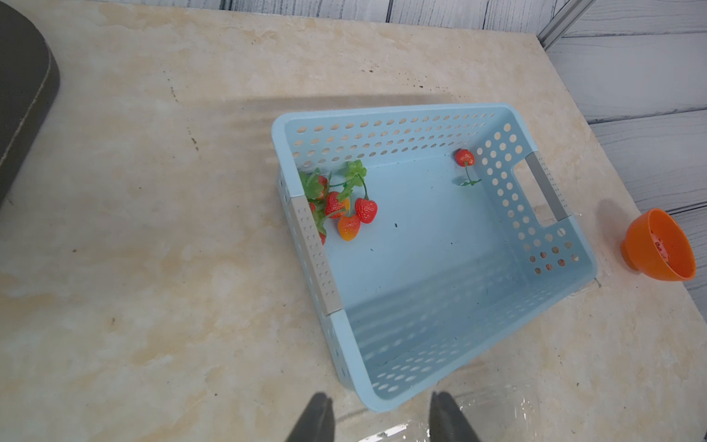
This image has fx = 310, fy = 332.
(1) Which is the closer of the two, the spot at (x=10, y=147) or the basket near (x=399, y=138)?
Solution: The spot at (x=10, y=147).
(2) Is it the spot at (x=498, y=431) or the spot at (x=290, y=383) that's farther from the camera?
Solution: The spot at (x=498, y=431).
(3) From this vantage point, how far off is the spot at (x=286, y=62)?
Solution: 364 millimetres.
